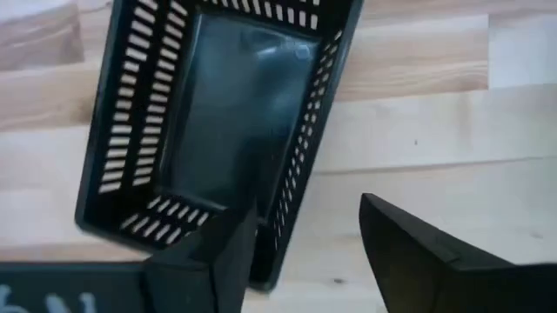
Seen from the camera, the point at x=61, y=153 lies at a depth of 8.0in.
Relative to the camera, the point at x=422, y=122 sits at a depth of 6.8in.
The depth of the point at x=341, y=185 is 7.2in.
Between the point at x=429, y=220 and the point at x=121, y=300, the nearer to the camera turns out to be the point at x=121, y=300.
